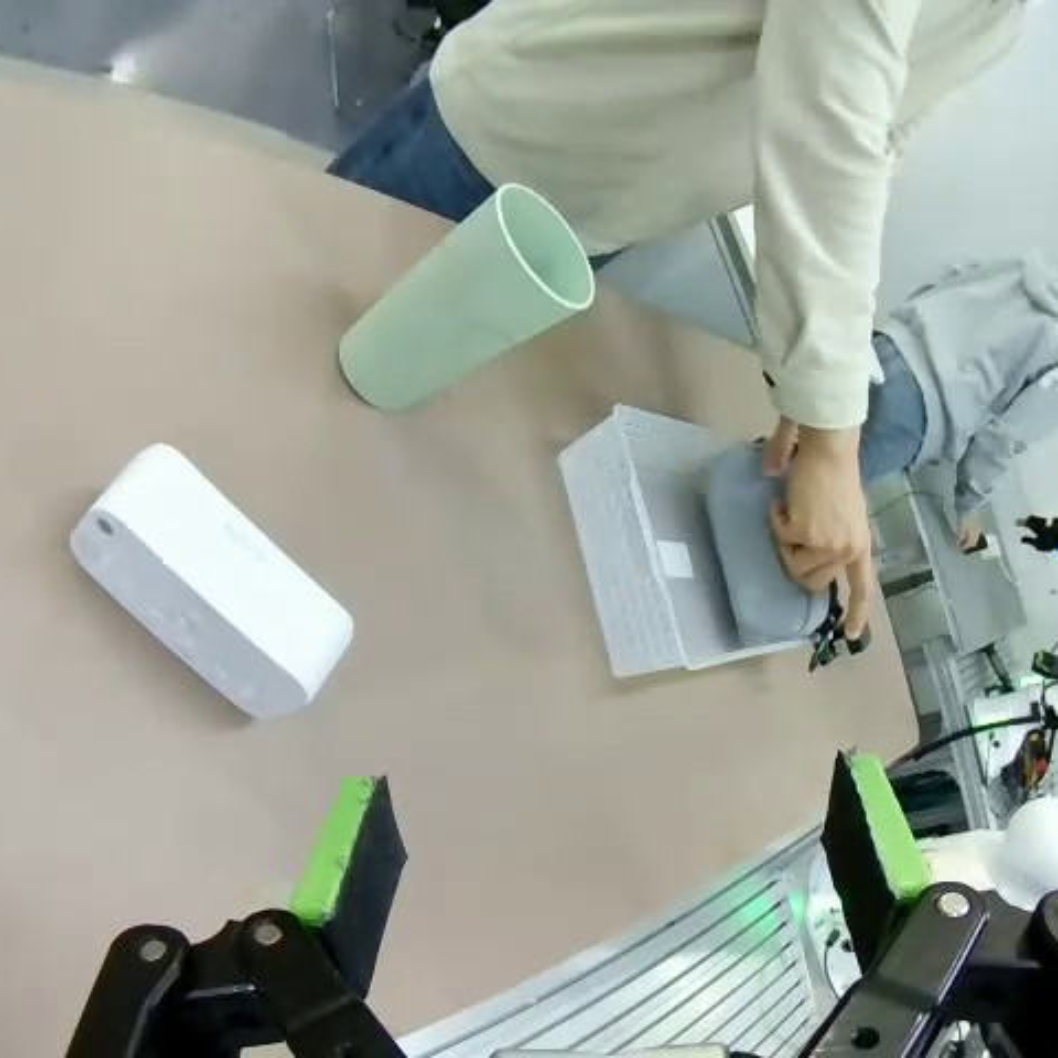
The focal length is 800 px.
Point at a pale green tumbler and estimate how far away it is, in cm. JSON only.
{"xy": [510, 274], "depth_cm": 42.9}
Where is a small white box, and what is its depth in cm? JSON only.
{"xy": [162, 541], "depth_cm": 31.7}
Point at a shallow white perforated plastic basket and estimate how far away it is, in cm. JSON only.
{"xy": [631, 474], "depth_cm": 59.9}
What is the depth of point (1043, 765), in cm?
219.6
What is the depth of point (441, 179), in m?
0.750
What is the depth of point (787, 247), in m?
0.566
